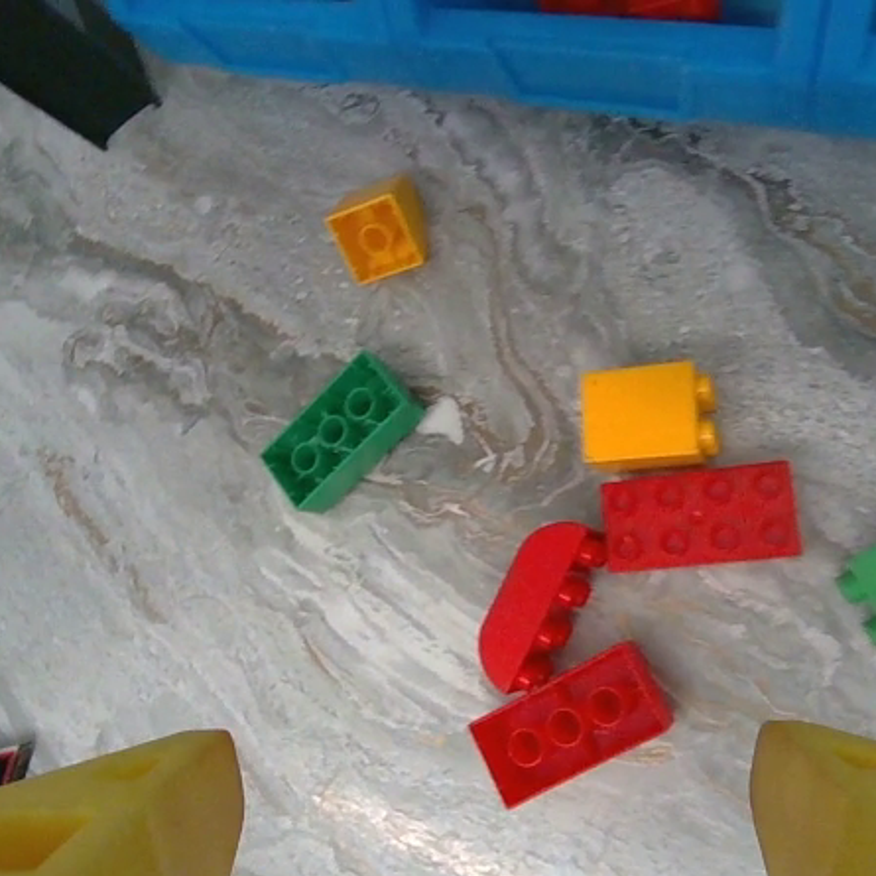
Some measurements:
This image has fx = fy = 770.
(1) To shift a zoomed-in viewing window from the glossy hollow-bottomed red brick near 601,707 over to the orange-yellow brick near 378,221, would the window move left or right?
1. left
2. right
Solution: 1
(2) Treating the image as a 2D array with row 0 at the bottom, is the orange-yellow brick near 378,221 in a lower-numbered row than the glossy hollow-bottomed red brick near 601,707?
1. no
2. yes
Solution: 1
(3) Suppose the image is rotated so its right edge becomes the top edge. Would the glossy hollow-bottomed red brick near 601,707 be above or below the orange-yellow brick near 378,221?
1. above
2. below
Solution: 1
(4) If objects were handed over in order from the top of the image to the bottom, which of the orange-yellow brick near 378,221 or the glossy hollow-bottomed red brick near 601,707 would be handed over last?
1. the orange-yellow brick
2. the glossy hollow-bottomed red brick
Solution: 2
